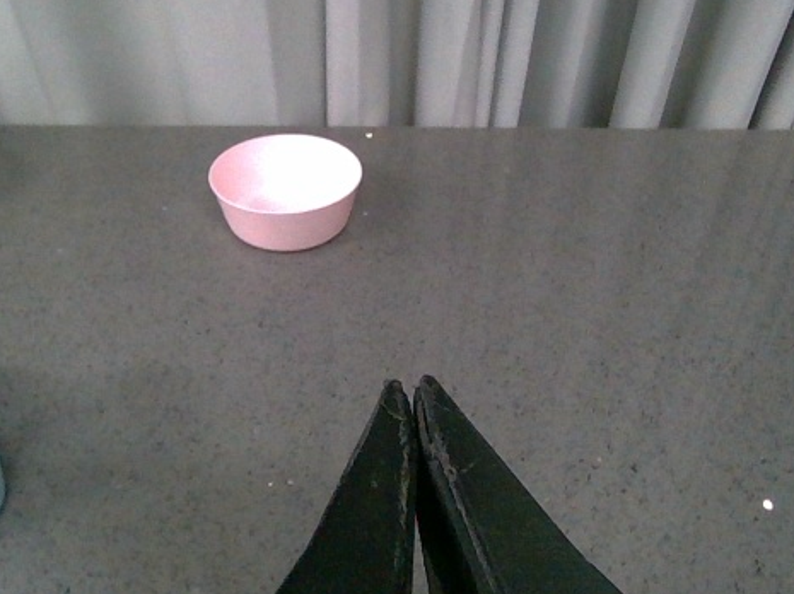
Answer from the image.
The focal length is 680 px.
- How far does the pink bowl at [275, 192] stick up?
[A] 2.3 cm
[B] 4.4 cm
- [B] 4.4 cm
